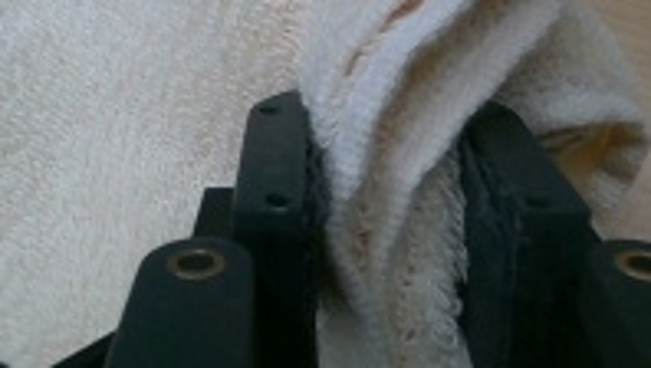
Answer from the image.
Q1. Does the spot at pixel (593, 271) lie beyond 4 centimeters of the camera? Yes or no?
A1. yes

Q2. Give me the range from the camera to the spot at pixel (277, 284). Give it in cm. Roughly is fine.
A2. 8 centimeters

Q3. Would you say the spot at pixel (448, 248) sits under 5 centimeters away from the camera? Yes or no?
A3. no

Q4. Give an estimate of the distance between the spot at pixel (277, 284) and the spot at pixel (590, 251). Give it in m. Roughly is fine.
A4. 0.03 meters

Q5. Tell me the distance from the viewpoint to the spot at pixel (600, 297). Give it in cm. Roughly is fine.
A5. 7 centimeters

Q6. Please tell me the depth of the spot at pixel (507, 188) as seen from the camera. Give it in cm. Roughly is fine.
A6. 8 centimeters

